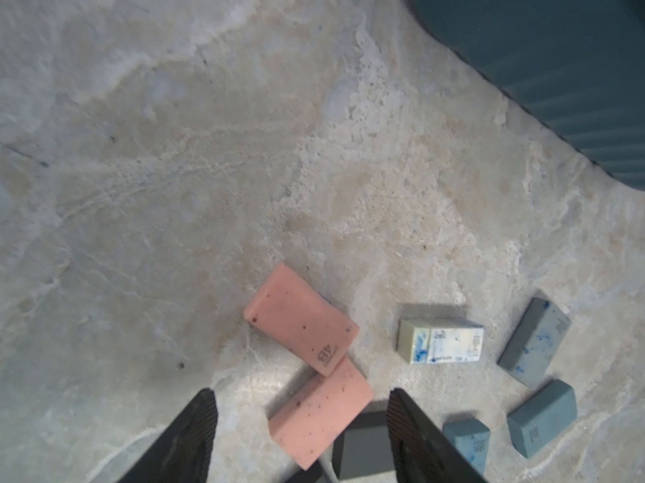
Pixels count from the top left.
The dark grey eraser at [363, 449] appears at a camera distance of 0.13 m.
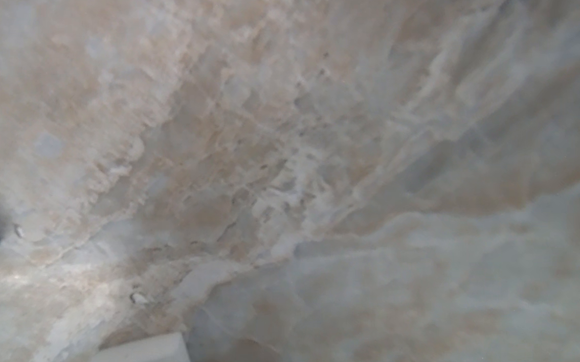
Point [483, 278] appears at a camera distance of 0.09 m.
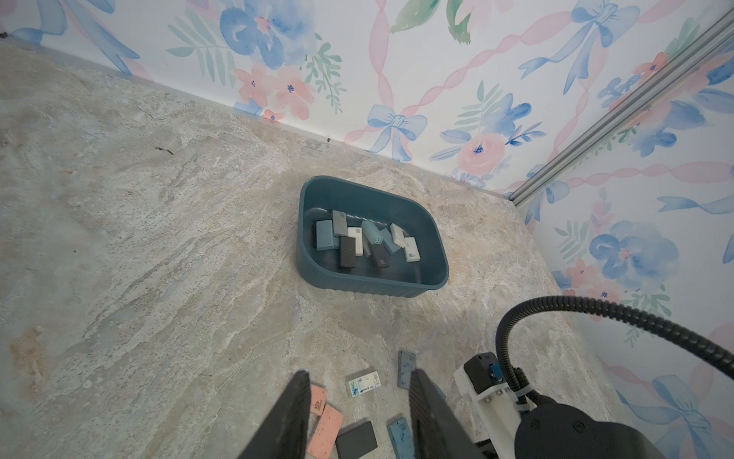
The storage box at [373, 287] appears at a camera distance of 0.36 m.
